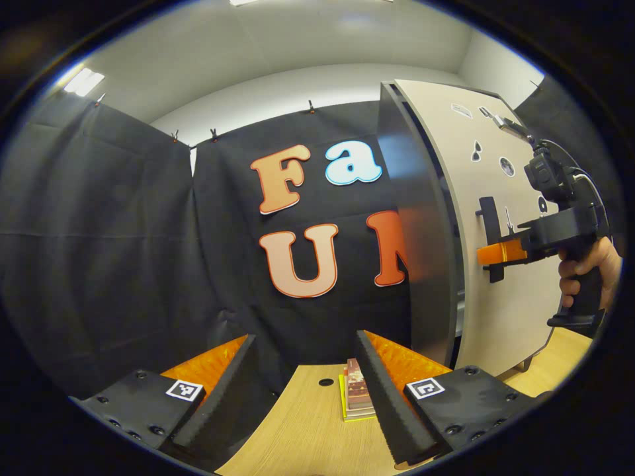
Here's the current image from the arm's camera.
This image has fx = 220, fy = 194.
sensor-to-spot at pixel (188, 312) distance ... 64.5cm
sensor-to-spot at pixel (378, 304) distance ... 73.0cm
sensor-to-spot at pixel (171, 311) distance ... 57.6cm
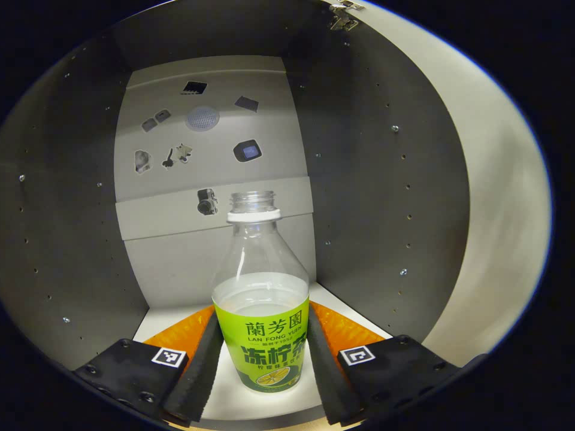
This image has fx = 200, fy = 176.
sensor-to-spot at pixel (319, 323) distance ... 10.6cm
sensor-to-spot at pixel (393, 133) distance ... 15.4cm
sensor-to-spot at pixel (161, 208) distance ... 27.1cm
